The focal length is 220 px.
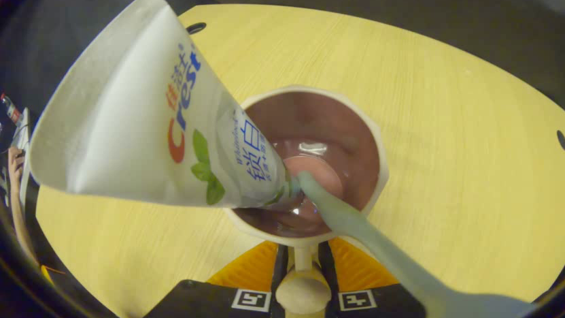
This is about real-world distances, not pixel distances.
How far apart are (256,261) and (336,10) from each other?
0.44 meters

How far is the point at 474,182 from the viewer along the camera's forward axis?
0.539 feet

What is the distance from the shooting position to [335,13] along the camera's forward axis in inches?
12.34

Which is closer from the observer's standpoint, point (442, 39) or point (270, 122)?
point (270, 122)

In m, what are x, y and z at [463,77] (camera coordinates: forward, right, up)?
(0.219, 0.269, 0.131)

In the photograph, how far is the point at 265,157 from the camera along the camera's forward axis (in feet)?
0.31

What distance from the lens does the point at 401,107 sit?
21.3 centimetres

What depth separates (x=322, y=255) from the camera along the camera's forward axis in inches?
4.29

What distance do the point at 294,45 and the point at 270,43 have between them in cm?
3.7

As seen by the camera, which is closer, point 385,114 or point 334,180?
point 334,180

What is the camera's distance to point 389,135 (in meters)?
0.20

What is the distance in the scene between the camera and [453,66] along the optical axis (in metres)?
0.23

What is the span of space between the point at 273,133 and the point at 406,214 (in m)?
0.14

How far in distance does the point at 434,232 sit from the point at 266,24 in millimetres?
411

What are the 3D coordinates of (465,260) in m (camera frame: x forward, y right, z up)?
(0.135, 0.175, -0.124)

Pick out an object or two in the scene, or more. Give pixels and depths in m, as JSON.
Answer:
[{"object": "cup", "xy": [369, 125], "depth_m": 0.100}, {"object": "white toothpaste tube", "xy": [141, 125], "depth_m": 0.037}]

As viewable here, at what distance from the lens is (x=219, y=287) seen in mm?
79

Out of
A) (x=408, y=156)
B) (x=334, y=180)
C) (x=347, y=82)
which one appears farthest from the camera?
(x=347, y=82)
